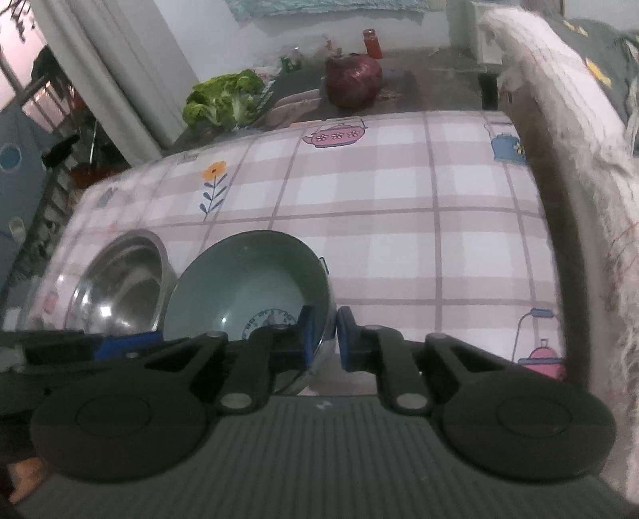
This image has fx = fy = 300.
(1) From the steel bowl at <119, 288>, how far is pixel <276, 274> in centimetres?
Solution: 21.8
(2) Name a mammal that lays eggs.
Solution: The echidna is a mammal that lays eggs.
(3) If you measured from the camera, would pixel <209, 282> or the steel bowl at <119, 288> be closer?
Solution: pixel <209, 282>
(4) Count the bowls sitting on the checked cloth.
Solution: Two bowls
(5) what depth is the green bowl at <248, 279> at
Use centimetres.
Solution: 18.4
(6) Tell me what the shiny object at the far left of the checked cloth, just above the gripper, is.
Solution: It is a shiny metal bowl.
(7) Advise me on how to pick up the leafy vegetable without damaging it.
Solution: Grip it gently around its firmer base so the leaves don't get crushed or torn.
